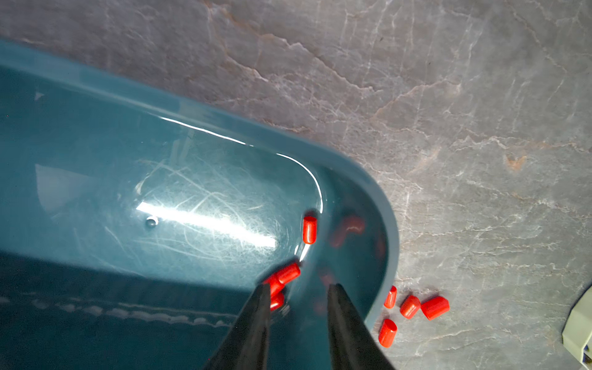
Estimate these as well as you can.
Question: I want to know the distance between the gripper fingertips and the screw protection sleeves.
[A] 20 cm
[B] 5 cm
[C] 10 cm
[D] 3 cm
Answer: B

